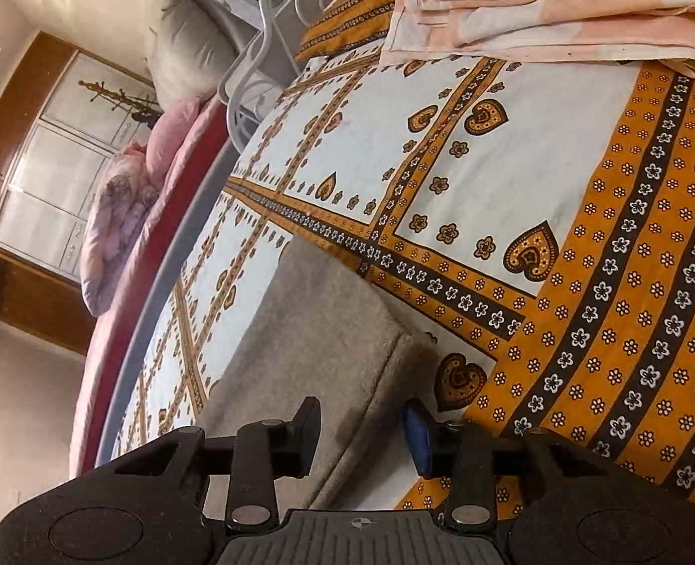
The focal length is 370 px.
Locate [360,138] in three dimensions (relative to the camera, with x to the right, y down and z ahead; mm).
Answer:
(9, -116, 286)

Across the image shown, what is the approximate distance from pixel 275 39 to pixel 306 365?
703 millimetres

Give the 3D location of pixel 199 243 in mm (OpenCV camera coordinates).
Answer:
(-252, -70, 606)

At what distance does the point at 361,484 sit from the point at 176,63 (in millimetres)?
1414

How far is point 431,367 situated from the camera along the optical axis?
14.0 centimetres

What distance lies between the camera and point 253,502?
58mm

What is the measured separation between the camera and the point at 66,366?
347.4 centimetres

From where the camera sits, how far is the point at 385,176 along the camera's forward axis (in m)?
0.236

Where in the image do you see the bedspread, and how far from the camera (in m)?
[663, 270], 0.088 m

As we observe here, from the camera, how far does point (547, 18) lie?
0.522 ft

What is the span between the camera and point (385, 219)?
0.216 meters

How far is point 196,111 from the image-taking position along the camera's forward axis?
3.794ft

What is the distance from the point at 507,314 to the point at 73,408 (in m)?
4.281

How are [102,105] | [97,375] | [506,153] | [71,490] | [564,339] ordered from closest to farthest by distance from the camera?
[71,490] → [564,339] → [506,153] → [97,375] → [102,105]

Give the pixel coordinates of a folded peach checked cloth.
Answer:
(562, 15)

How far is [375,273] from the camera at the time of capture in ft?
0.661

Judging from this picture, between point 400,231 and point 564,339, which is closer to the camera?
point 564,339

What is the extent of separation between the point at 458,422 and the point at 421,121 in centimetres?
18.9

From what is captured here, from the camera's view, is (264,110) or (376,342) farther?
(264,110)
